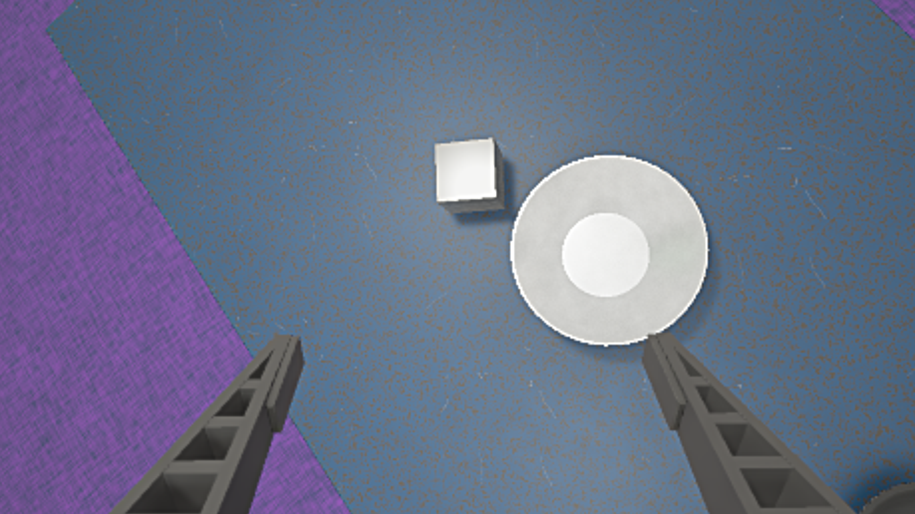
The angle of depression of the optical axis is 75 deg.
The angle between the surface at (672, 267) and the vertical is 46 deg.
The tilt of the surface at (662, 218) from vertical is 46 deg.
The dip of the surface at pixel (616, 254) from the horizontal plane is 0 deg.
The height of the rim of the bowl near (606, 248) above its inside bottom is 3.2 centimeters.
